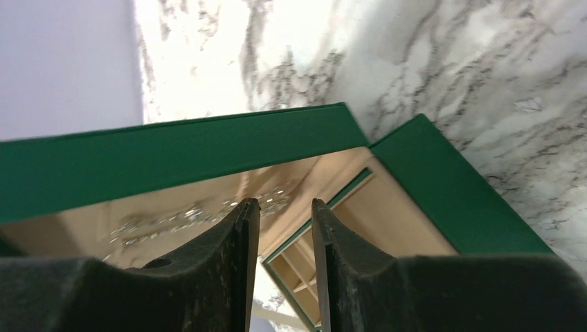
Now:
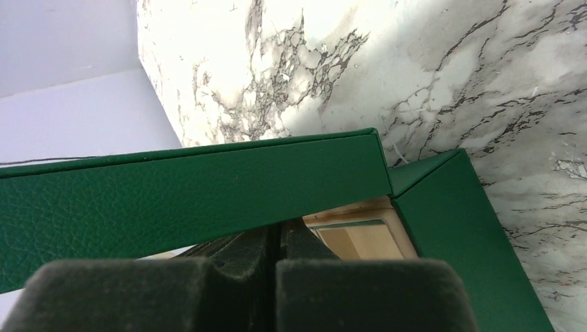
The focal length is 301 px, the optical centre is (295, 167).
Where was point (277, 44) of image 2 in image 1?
[271, 80]
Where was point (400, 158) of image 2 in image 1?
hidden
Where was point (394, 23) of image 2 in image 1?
[362, 35]
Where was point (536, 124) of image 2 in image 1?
[488, 79]
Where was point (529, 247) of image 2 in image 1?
[519, 187]
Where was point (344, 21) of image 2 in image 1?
[323, 45]
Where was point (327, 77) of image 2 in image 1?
[318, 94]
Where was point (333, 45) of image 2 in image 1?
[318, 67]
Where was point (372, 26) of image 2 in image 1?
[346, 43]
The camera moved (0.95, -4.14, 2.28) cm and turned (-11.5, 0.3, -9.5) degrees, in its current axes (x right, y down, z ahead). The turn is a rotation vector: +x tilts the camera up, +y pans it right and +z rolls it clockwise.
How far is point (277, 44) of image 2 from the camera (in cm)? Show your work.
In image 1: (271, 80)
Lens distortion: small
Corrected for the turn = (271, 80) rotated by (11.5, -0.3, 9.5) degrees = (289, 6)
Disparity in y = 6 - 44 = -38 px
Pixels from centre = 6 - 167 = -161 px
Depth = (focal length * move down - pixels from centre * move ahead) / disparity = (301 * (-4.14) - (-161) * 2.28) / (-38) = (-1246.14 - (-367.08)) / (-38) = -879.06 / (-38) = 23.1 cm
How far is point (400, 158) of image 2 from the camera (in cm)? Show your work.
In image 1: hidden, so can't triangulate
Estimated depth ~ 18.9 cm
